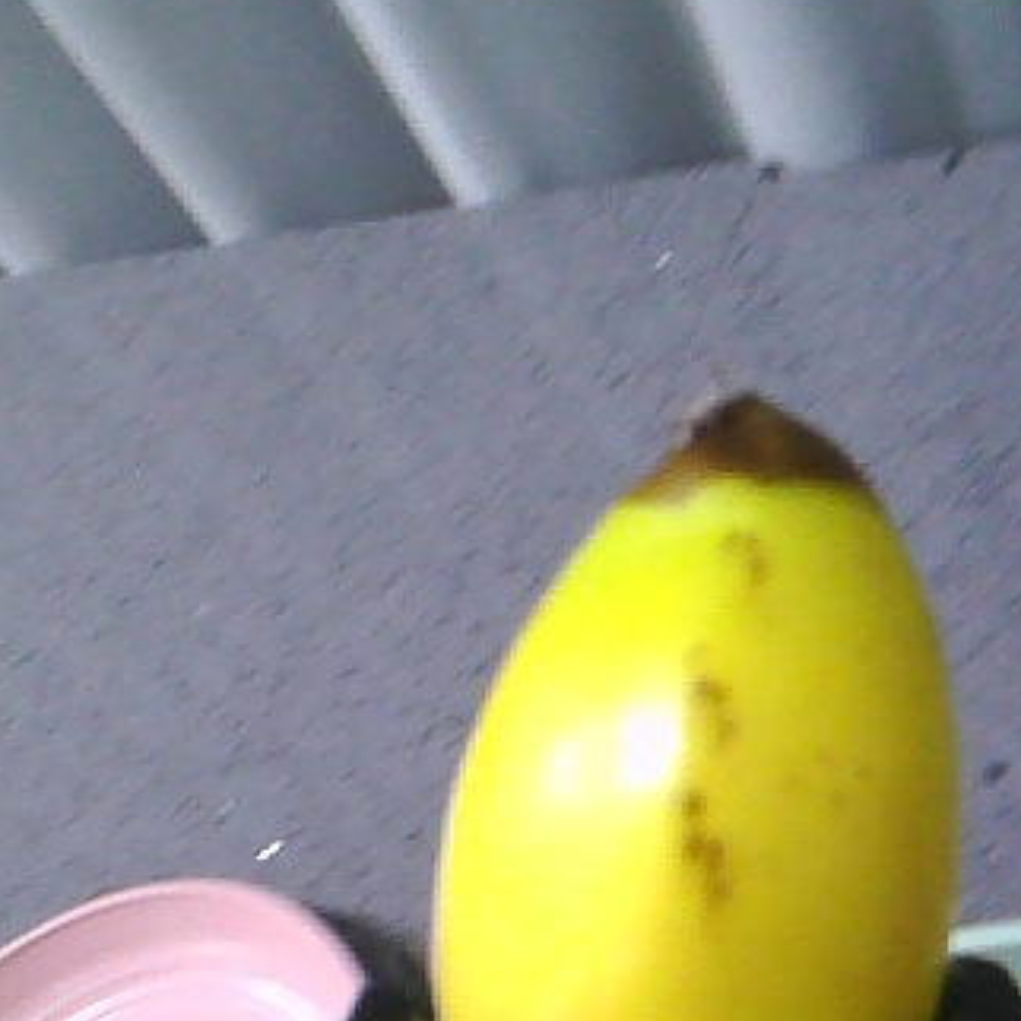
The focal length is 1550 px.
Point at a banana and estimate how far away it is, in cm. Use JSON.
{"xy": [702, 864], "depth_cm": 8.8}
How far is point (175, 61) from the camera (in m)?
0.651
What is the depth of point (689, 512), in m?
0.097
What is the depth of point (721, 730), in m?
0.089
